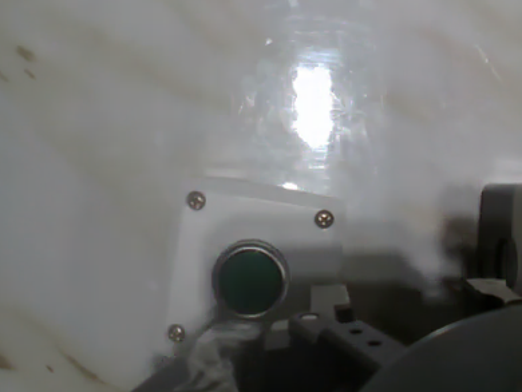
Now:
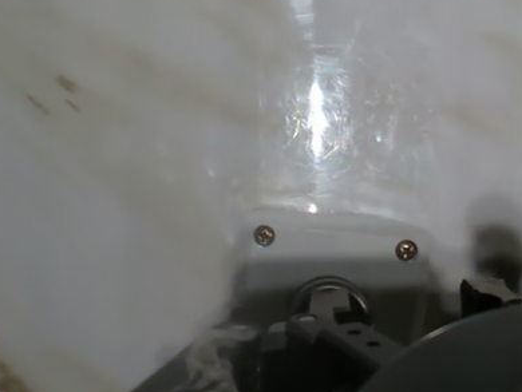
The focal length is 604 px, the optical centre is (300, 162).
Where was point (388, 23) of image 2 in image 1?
[332, 12]
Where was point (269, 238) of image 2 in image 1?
[201, 203]
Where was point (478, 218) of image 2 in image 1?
[407, 199]
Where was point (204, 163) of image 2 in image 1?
[153, 135]
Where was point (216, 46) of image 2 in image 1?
[169, 25]
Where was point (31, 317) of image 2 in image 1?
out of view
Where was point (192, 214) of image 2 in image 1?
[140, 182]
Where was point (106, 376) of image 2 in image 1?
[54, 328]
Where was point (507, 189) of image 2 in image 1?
[433, 171]
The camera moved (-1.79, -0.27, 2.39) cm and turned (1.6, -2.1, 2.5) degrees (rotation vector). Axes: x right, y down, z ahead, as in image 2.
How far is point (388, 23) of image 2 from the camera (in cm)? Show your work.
Same point in image 1: (332, 12)
Lens distortion: small
With the camera's turn undone = (332, 12) rotated by (-1.6, 2.1, -2.5) degrees = (348, 28)
Disparity in x = 348 - 388 = -40 px
Pixels from centre = 348 - 300 = 48 px
Depth = (focal length * move right - pixels from centre * move ahead) / disparity = (604 * (-1.79) - 48 * 2.39) / (-40) = (-1081.16 - 114.72) / (-40) = -1195.88 / (-40) = 29.9 cm
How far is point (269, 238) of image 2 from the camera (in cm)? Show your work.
Same point in image 1: (201, 203)
Lens distortion: small
With the camera's turn undone = (201, 203) rotated by (-1.6, 2.1, -2.5) degrees = (226, 224)
Disparity in x = 226 - 269 = -43 px
Pixels from centre = 226 - 300 = -74 px
Depth = (focal length * move right - pixels from centre * move ahead) / disparity = (604 * (-1.79) - (-74) * 2.39) / (-43) = (-1081.16 - (-176.86)) / (-43) = -904.3 / (-43) = 21.0 cm
